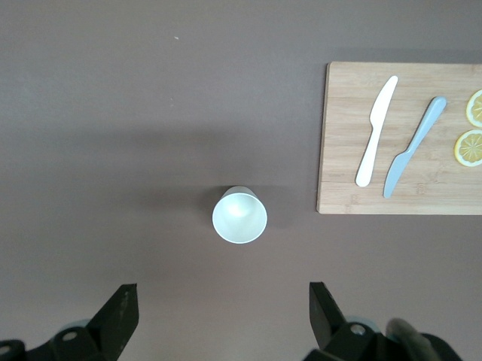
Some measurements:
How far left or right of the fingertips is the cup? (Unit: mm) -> Right by 9 mm.
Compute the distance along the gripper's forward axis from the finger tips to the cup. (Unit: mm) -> 312 mm.
